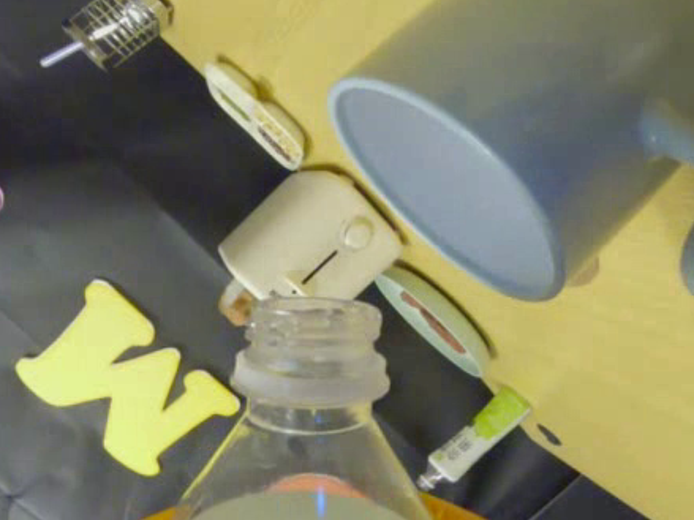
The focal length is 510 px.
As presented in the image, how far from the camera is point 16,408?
2.416 feet

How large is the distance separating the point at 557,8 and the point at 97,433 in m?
0.930

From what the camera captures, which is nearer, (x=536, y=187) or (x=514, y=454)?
(x=536, y=187)

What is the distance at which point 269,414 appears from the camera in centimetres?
10.4

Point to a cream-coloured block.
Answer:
(304, 244)

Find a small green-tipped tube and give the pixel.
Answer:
(475, 435)

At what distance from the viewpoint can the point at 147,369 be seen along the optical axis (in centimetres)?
79.5

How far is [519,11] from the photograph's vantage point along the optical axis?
8.8cm

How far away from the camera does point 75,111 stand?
2.285 feet

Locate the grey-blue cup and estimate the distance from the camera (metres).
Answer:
[543,109], 0.086 metres

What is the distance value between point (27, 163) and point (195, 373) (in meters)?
0.497

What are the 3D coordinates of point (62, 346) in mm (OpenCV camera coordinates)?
(-482, 164, 758)

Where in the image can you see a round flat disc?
(437, 323)

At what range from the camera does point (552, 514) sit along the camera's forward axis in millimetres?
913

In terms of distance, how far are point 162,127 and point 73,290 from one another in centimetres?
33.6

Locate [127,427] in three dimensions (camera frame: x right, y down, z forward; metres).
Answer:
(-0.385, 0.336, 0.793)

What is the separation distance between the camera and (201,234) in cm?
77.6

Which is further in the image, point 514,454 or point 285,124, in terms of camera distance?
point 514,454

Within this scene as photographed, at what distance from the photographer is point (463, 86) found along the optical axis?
8.8 centimetres

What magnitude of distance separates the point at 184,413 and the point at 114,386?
135 millimetres
